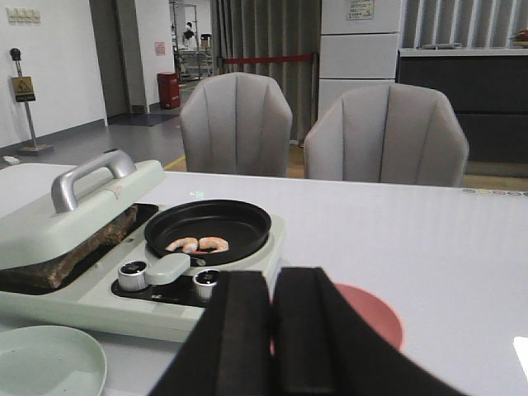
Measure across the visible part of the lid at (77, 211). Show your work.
Real span ≈ 7.1 cm
Edge pixels: (54, 180), (93, 233)
Apparent span = √((93 - 54)² + (233 - 180)²) = 66 px
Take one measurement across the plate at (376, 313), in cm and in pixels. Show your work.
Real span ≈ 7.5 cm
Edge pixels: (349, 285), (403, 339)
Apparent span = √((403 - 349)² + (339 - 285)²) = 76 px
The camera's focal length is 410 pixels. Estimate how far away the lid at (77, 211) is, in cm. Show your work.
Distance from the camera = focal length · real span / apparent span = 410 · 7.1 / 66 = 44.1 cm
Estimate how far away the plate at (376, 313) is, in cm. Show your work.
Distance from the camera = focal length · real span / apparent span = 410 · 7.5 / 76 = 40.5 cm
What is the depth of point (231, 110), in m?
1.839
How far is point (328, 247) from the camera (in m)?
0.623
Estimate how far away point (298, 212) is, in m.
0.756
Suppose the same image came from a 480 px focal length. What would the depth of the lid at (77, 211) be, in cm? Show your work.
Distance from the camera = focal length · real span / apparent span = 480 · 7.1 / 66 = 51.6 cm
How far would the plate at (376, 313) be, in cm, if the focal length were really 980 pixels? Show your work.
Distance from the camera = focal length · real span / apparent span = 980 · 7.5 / 76 = 96.7 cm
